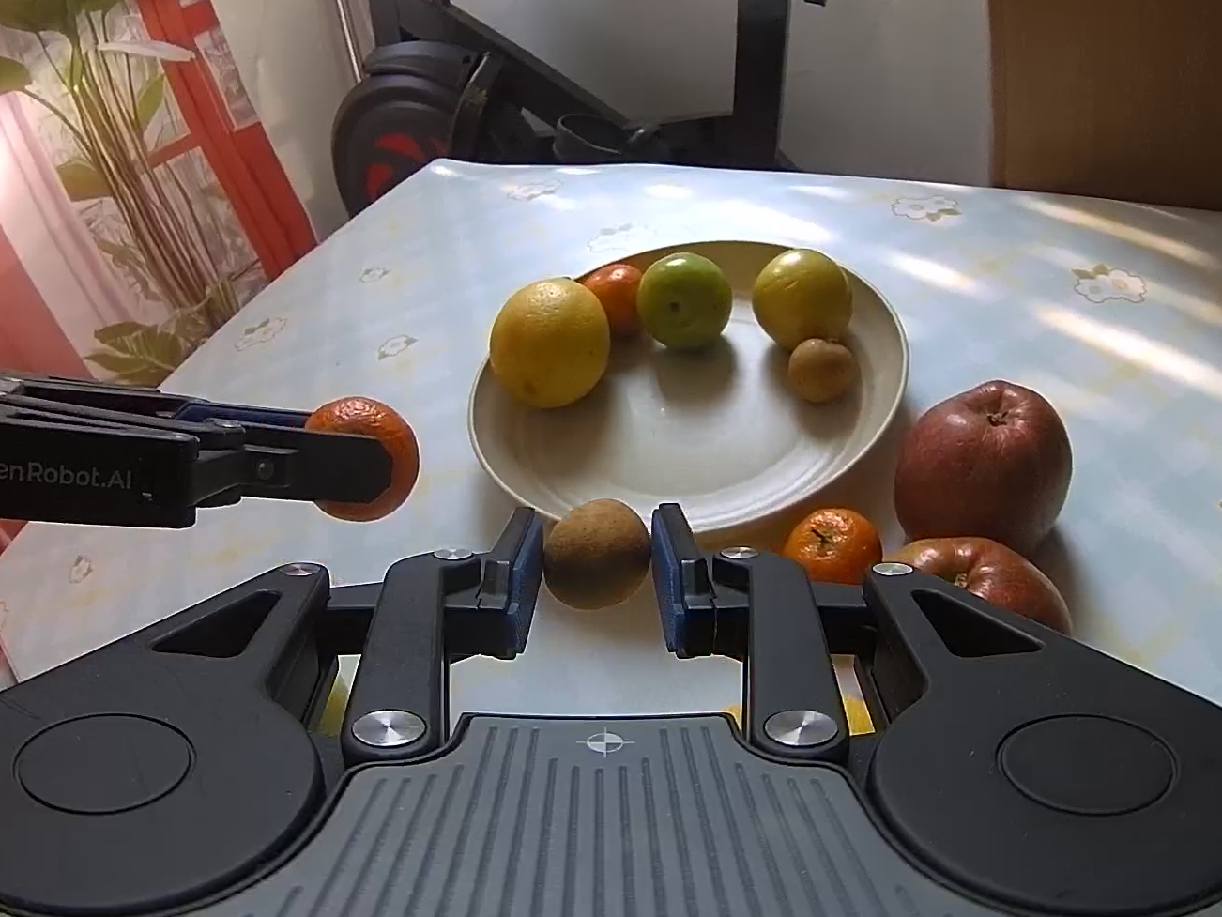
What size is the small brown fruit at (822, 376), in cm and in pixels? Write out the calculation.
True span ≈ 2.7 cm
Edges: (822, 339), (822, 402)
Apparent span = 402 − 339 = 63 px
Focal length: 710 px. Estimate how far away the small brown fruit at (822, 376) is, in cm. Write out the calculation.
Depth = focal length × true span ÷ apparent span = 710 × 2.7 ÷ 63 = 30.4 cm
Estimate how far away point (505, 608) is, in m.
0.098
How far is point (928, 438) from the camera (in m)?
0.208
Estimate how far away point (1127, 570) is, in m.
0.192
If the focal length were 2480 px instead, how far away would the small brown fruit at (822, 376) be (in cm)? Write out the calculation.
Depth = focal length × true span ÷ apparent span = 2480 × 2.7 ÷ 63 = 106.3 cm
